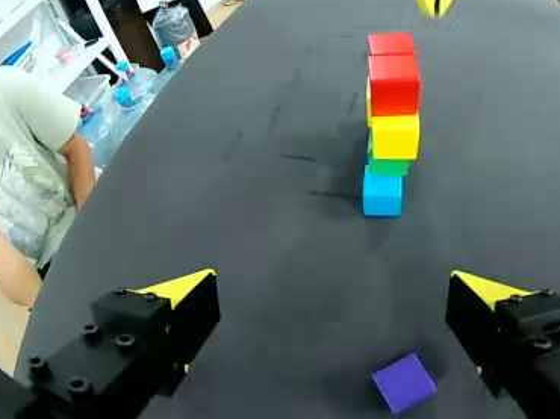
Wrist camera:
Estimate the distance that separates the spot at (359, 120) and the small purple cube @ (406, 381).
My estimate is 10.0 inches.
Which lies at the greater depth: the spot at (311, 354) or the small purple cube @ (406, 381)?
That's the spot at (311, 354).
Distance of the spot at (97, 232) from the lens?
Its depth is about 12.8 inches.
What's the distance to the spot at (91, 71) from the camera position?
Close to 63.1 inches.
Depth of the spot at (93, 288) from the viewer?
11.4 inches, roughly.
In this picture, how far from the camera is the spot at (410, 15)?
The spot at (410, 15) sits about 16.1 inches away.
What depth does the camera see the spot at (82, 127) at?
46.3 inches.
Report the depth value at the spot at (359, 120).
It's roughly 12.4 inches from the lens.
